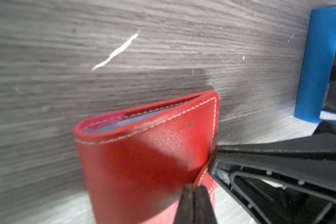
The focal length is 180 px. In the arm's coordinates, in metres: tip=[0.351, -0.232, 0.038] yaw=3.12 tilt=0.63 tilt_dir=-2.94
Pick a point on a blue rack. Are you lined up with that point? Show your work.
Blue rack: at (318, 64)
Spot straight below the gripper: (166, 172)
Offset right in the image ≈ 0.155 m
Offset up in the image ≈ 0.051 m
Image right, in the arm's axes = (cos(yaw), sin(yaw)) = (cos(3.12), sin(3.12)) = (-1.000, 0.022)
Image up, in the arm's axes = (-sin(yaw), cos(yaw)) = (-0.022, -1.000)
Move = offset right × image right + offset up × image up = 0.155 × (-1.000, 0.022) + 0.051 × (-0.022, -1.000) = (-0.156, -0.048) m
New position = tip + move = (0.351, -0.232) + (-0.156, -0.048) = (0.195, -0.280) m
Distance to move = √((-0.156)² + (-0.048)²) = 0.163 m
Lined up (within 0.02 m)? 0.163 ≥ 0.02, so no
